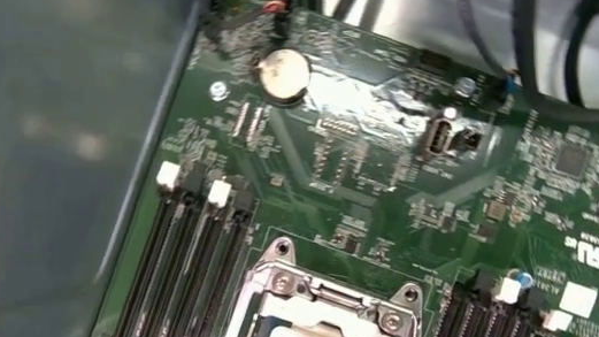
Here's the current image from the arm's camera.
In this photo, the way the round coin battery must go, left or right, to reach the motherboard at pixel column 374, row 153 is right.
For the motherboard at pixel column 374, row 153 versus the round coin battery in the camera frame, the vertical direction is down.
